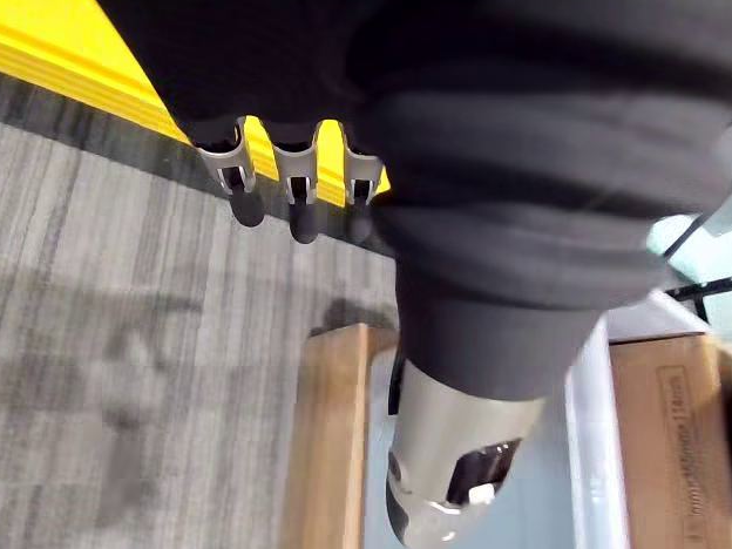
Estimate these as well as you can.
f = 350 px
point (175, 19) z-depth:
2.5 inches
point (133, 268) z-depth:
21.4 inches
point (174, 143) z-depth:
24.5 inches
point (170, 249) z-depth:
22.8 inches
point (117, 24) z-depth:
2.7 inches
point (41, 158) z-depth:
20.1 inches
